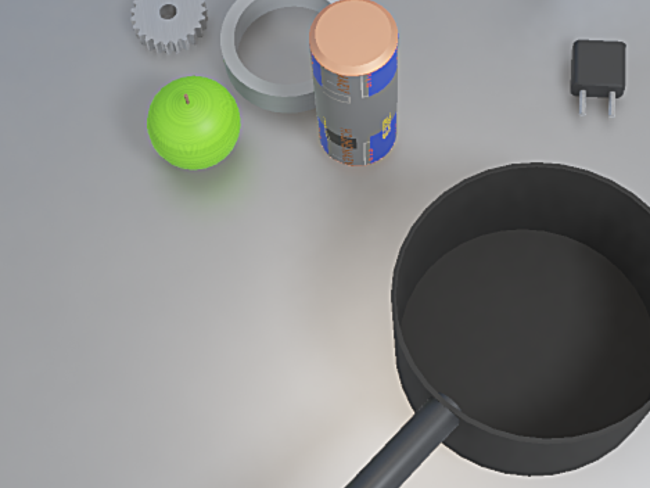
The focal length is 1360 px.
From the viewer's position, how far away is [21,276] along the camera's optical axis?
90.8cm

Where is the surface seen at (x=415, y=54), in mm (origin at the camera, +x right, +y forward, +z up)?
(62, 957, 132)

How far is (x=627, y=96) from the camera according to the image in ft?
3.075

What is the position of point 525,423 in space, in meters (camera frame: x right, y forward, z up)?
(0.124, 0.852, -0.111)

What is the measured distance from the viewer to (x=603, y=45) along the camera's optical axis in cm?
93.1

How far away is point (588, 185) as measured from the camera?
2.702 ft

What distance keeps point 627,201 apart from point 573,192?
3.7 centimetres

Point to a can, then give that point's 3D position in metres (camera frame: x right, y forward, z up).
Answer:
[355, 81], at (0.018, 0.812, 0.097)

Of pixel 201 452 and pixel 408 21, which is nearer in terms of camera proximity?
pixel 201 452

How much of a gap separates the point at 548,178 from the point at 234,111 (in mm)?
211

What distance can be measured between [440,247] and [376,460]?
18.0cm

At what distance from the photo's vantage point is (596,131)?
0.929m

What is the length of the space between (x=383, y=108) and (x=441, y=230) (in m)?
0.085

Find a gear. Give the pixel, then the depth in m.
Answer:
(164, 6), 0.967 m

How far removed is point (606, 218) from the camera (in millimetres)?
847

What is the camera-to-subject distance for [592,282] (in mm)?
885

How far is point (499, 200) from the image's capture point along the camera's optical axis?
2.805ft

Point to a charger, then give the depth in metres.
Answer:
(598, 71), 0.924 metres
